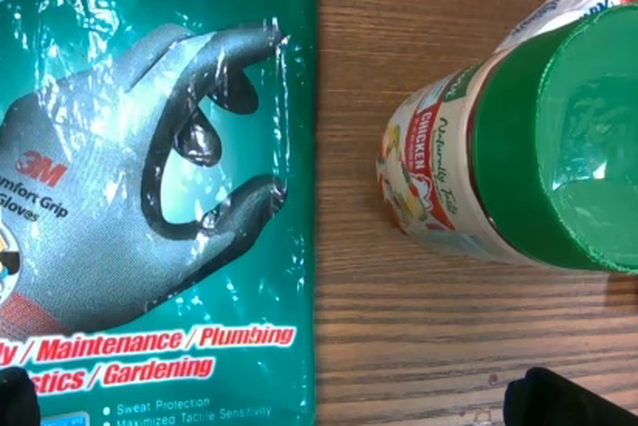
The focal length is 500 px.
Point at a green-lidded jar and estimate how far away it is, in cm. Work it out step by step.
Position in the image: (562, 154)
Opposite edges: (525, 42), (610, 268)
Size in the image = sqrt((610 - 525)**2 + (268 - 42)**2) = 241 px
Real size ~ 6.0 cm
Depth = focal length * real size / size in the image = 500 * 6.0 / 241 = 12.4 cm
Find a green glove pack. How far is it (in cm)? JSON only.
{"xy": [101, 59], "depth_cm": 15.5}
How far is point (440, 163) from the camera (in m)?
0.145
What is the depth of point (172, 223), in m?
0.161
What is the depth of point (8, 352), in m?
0.147
